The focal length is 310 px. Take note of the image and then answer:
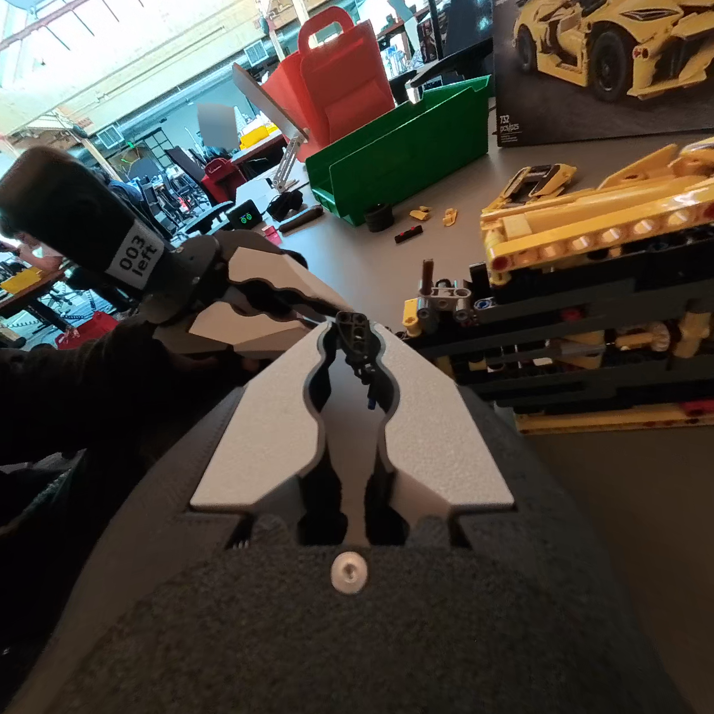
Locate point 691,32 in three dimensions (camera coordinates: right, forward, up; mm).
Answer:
(317, 298, 308)

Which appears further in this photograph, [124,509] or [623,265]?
[623,265]

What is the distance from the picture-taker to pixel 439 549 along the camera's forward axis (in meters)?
0.052

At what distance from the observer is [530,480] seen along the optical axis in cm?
6.8

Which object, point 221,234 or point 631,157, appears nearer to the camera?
point 221,234

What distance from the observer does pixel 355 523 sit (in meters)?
0.185

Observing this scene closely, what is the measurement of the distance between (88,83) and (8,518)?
676.6 cm

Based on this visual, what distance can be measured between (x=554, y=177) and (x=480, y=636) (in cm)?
44.5

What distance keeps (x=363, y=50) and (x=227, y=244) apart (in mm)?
1032

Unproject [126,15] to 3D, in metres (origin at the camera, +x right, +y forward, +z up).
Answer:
(-3.122, 4.235, 4.635)

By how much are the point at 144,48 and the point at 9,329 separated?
430.5 cm

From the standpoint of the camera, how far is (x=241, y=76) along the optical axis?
800mm

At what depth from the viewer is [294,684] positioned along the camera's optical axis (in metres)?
0.039

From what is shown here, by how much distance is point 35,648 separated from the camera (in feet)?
0.975

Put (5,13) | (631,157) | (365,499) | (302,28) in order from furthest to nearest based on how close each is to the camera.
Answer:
(5,13) → (302,28) → (631,157) → (365,499)

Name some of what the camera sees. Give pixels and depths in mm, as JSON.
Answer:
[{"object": "green bin", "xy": [398, 159], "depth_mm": 492}]

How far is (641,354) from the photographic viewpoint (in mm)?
138

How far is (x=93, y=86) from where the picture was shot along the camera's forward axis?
4.552m
